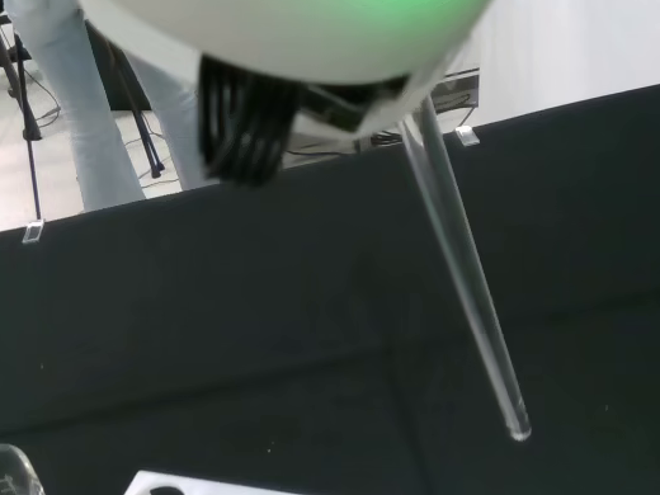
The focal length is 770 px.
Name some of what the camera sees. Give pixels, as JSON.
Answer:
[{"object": "rod", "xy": [472, 296]}]

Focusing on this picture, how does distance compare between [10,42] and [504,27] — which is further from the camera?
[10,42]

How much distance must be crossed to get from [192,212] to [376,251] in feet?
0.760

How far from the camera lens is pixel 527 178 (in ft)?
2.564

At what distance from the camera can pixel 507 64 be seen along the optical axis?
1.494 metres

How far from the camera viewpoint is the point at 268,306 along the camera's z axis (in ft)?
2.226

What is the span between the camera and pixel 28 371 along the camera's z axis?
66.2 centimetres

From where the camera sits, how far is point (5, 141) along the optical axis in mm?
3154

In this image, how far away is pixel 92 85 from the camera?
1813mm

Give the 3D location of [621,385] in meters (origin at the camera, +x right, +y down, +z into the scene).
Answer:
(0.197, 0.094, 0.540)

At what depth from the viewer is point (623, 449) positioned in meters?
0.497

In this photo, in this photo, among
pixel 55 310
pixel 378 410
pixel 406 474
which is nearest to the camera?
pixel 406 474

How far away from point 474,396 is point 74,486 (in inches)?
11.31

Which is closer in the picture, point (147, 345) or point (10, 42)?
point (147, 345)

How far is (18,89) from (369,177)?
293.8 cm

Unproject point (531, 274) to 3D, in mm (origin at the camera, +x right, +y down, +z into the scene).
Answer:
(167, 23, 654)

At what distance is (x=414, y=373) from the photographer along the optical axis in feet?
1.903

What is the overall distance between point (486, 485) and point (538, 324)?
0.515ft
